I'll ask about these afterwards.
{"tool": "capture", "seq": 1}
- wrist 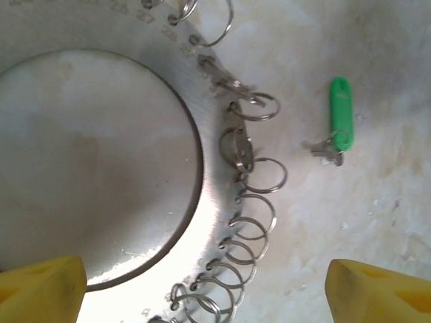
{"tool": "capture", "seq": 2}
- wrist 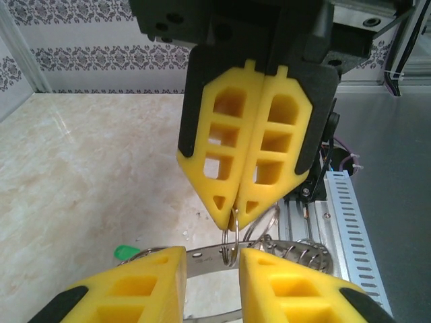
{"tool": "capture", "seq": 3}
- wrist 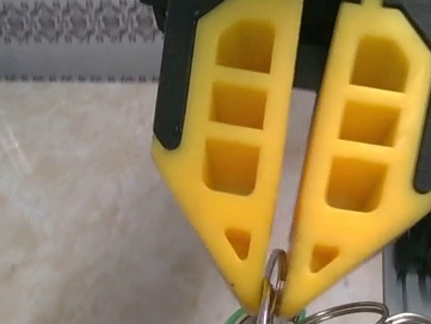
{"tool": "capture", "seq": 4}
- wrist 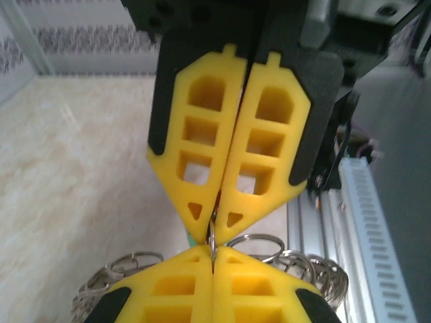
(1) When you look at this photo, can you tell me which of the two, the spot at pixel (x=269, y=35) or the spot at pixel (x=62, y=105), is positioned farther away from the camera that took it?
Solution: the spot at pixel (x=62, y=105)
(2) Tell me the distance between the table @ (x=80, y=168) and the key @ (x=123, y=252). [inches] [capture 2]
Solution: 9.1 inches
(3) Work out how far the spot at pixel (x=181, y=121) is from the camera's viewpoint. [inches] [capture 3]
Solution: 3.7 inches
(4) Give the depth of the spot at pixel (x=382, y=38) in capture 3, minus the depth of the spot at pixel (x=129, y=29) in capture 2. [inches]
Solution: -23.8 inches
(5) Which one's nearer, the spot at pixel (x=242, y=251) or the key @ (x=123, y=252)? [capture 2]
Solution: the spot at pixel (x=242, y=251)
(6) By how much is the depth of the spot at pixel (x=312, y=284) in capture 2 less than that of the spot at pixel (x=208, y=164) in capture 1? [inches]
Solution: 2.6 inches
